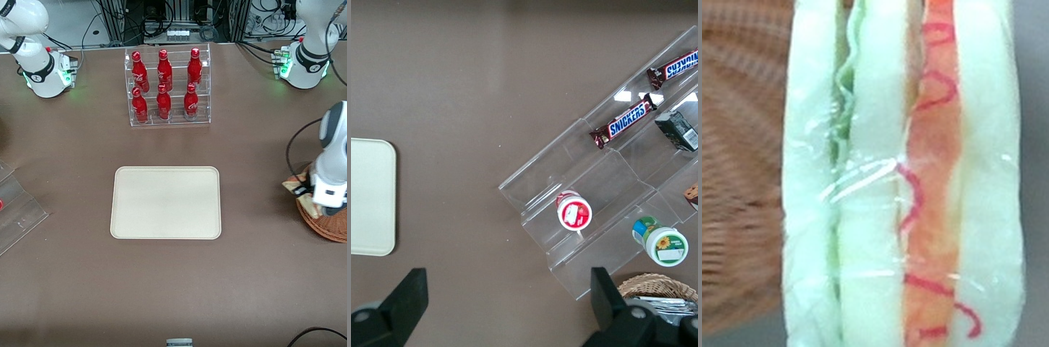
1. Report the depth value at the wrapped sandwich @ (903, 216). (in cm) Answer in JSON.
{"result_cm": 11.7}
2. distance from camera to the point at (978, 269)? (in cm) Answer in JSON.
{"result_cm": 11.3}
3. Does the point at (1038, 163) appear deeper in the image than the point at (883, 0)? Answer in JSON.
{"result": true}
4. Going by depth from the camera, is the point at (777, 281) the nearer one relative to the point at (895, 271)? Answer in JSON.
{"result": false}
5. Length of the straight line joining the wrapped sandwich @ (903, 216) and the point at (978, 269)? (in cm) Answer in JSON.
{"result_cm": 1.6}
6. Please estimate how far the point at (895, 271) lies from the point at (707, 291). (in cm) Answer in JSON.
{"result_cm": 19.9}
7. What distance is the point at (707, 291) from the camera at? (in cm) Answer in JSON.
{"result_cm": 29.6}
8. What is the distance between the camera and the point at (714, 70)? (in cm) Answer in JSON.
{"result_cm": 29.7}
